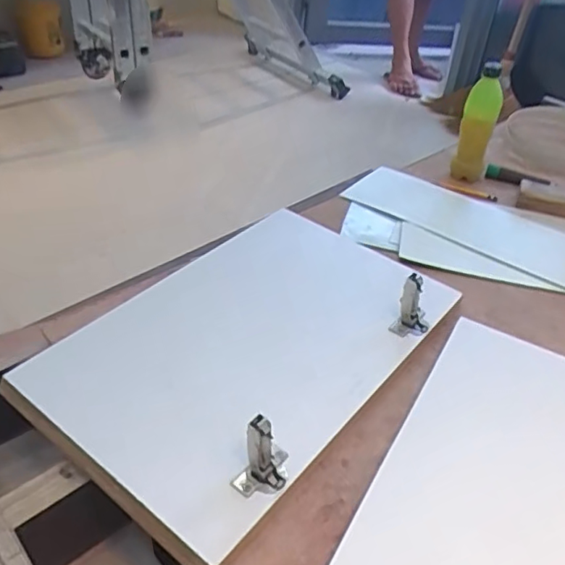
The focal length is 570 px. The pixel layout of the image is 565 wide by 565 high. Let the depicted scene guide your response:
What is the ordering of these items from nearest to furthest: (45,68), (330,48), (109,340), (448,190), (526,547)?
(526,547) → (109,340) → (448,190) → (45,68) → (330,48)

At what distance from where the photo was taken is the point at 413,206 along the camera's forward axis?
1.007m

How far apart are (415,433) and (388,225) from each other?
16.28 inches

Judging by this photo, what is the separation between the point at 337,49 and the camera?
2.520 metres

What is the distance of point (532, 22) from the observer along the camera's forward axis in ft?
6.079

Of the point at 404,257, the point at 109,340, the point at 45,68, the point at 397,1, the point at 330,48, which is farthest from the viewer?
the point at 330,48

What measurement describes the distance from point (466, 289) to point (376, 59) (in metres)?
2.090

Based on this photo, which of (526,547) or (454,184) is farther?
(454,184)

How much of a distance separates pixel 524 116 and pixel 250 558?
1111 millimetres

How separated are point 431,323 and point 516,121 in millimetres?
724

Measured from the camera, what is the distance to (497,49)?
2059 mm

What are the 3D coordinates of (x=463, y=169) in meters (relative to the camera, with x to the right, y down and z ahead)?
(0.342, -0.214, 1.078)

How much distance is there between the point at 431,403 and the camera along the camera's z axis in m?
0.620

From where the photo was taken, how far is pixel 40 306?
118.4 cm

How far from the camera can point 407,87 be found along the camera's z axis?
2193 mm

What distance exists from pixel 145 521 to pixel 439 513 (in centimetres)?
27.5

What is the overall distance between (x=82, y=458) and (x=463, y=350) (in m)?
0.438

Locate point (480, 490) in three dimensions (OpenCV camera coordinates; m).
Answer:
(0.192, 0.201, 0.552)

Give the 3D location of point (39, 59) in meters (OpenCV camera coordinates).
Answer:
(-0.754, -0.693, 1.771)

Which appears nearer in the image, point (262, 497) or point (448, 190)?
point (262, 497)

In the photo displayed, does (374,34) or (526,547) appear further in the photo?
(374,34)

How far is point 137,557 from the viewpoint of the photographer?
655 millimetres

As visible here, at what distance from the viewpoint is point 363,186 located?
104.1 cm
